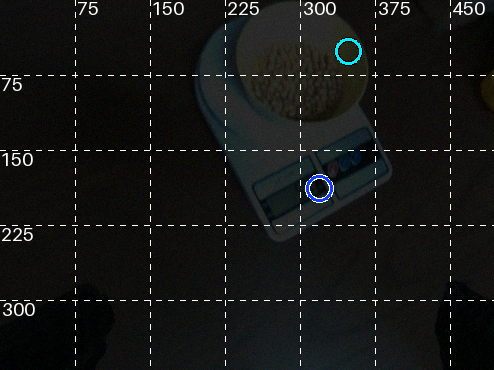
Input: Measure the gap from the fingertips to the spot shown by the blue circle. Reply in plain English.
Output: Close to 264 mm.
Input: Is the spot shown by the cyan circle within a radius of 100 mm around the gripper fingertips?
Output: no
